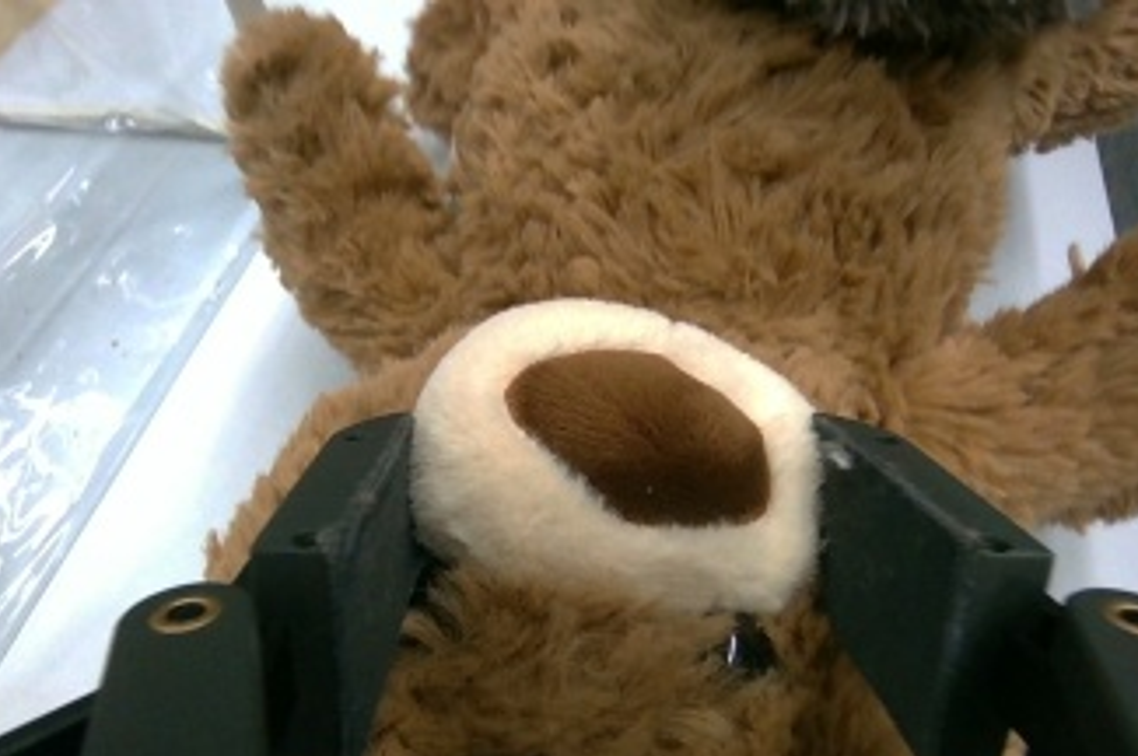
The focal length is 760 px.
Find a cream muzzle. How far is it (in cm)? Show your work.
Position in the image: (618, 449)
Endpoints: (414, 412), (813, 488)
Apparent size = sqrt((813 - 414)^2 + (488 - 412)^2) = 406 px
Real size ≈ 5.6 cm
Depth = focal length * real size / apparent size = 760 * 5.6 / 406 = 10.5 cm
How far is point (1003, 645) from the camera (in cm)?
7.1
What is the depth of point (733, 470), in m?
0.10
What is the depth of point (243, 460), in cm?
23.7
